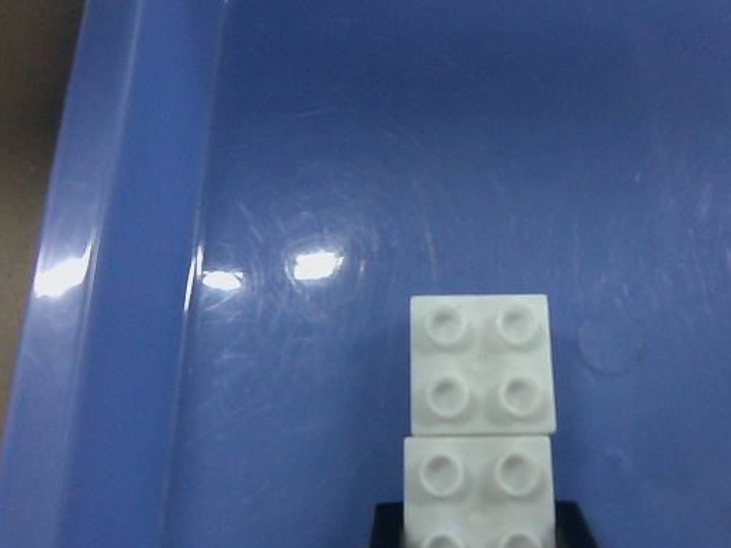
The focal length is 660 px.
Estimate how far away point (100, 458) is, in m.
0.143
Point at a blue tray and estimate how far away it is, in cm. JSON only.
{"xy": [641, 144], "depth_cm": 18.6}
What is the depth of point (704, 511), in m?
0.157
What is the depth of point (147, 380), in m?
0.159
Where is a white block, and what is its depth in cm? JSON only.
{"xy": [479, 491], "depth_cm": 13.8}
